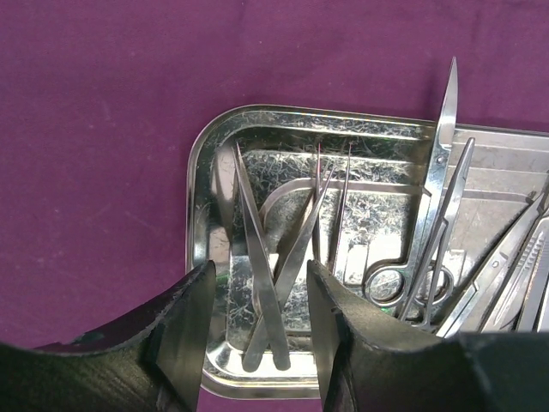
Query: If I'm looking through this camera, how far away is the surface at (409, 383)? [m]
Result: It's 0.047 meters away.
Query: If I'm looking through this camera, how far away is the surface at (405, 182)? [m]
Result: It's 0.179 meters away.
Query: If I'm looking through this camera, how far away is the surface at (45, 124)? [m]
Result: It's 0.155 meters away.
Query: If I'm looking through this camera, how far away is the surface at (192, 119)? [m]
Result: It's 0.160 meters away.
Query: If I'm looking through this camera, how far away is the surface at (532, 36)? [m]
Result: It's 0.166 meters away.
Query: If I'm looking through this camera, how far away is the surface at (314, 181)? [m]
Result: It's 0.175 meters away.
